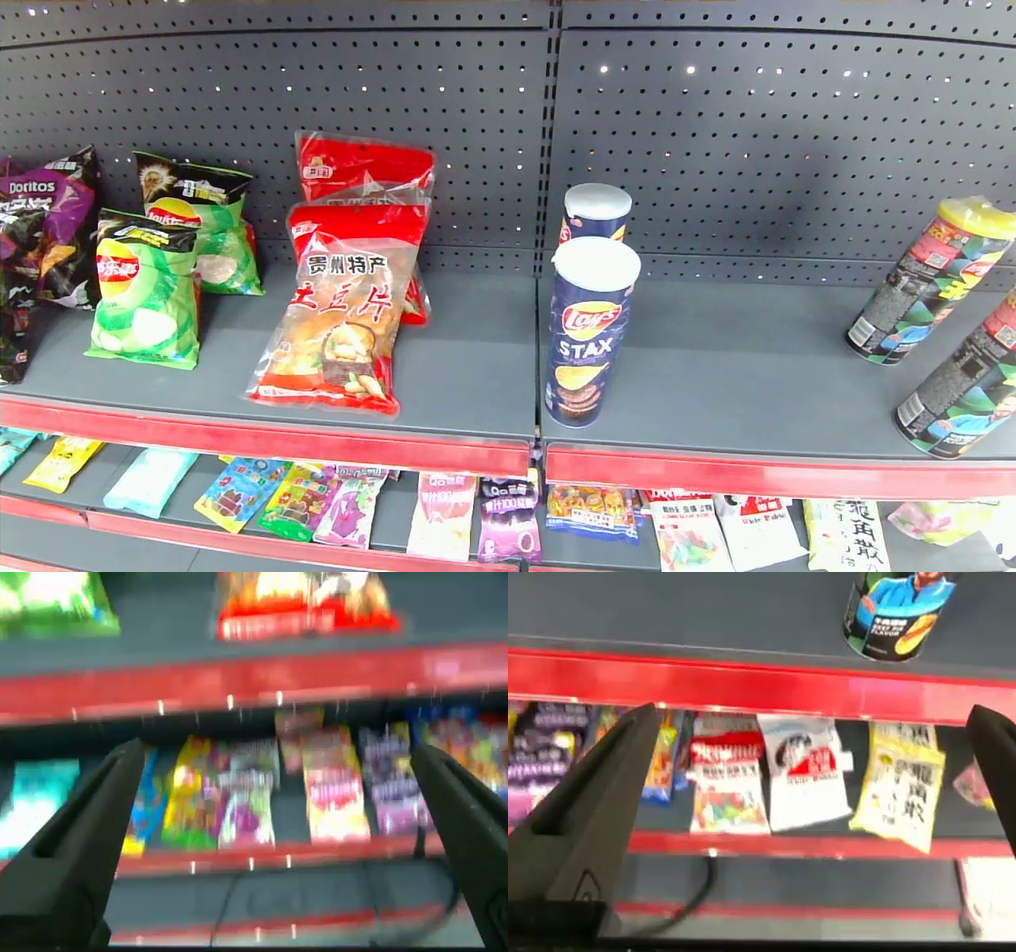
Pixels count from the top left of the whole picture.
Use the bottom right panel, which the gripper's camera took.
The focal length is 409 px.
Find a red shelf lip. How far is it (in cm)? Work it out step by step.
Location: (757, 676)
Endpoints: (780, 713), (783, 668)
Size in pixels = sqrt((783 - 780)^2 + (713 - 668)^2) = 45 px
Real size: about 3.6 cm
Distance = focal length * real size / size in pixels = 409 * 3.6 / 45 = 32.7 cm
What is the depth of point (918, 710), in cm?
32.8
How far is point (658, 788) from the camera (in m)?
0.664
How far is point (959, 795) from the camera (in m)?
0.742
